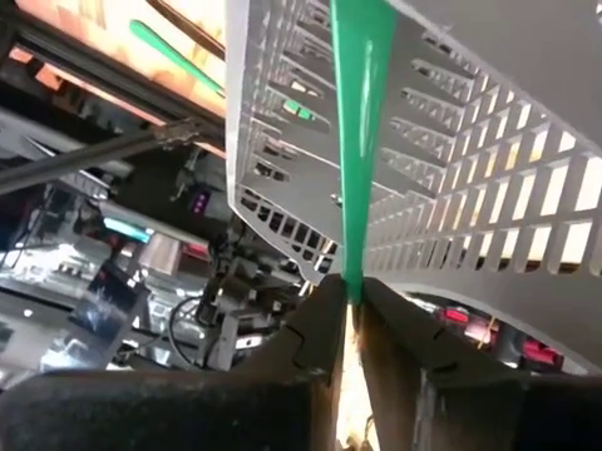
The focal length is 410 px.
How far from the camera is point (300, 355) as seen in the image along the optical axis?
0.212 ft

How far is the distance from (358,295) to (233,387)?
6.4 centimetres

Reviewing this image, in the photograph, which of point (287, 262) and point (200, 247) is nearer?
point (287, 262)

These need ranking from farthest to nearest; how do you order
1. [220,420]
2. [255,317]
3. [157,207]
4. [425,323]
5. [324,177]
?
[157,207] → [255,317] → [324,177] → [425,323] → [220,420]

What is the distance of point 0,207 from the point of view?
7.872 feet

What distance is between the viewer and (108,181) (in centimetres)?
88.9

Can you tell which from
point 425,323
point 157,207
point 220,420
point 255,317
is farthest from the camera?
point 157,207

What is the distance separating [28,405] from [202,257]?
3.024ft

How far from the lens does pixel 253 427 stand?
0.035m

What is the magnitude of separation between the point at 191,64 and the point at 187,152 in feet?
1.660

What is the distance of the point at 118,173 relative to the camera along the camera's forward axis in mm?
877

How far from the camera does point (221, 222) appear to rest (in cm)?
90.4

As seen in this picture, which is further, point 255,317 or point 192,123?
point 192,123

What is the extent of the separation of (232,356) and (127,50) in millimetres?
347

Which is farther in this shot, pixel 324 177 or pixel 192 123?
pixel 192 123

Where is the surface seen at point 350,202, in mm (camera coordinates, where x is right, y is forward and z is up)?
(10, 83, 5)

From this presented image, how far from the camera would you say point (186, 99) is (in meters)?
0.517

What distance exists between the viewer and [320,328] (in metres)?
0.074

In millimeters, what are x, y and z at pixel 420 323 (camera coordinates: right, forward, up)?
(23, 76, -19)

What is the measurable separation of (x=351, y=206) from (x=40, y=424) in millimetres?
61

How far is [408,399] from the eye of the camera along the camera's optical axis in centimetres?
6.9

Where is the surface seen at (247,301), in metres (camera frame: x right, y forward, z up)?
(-0.061, 0.468, -0.087)

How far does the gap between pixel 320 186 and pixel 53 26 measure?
389 millimetres
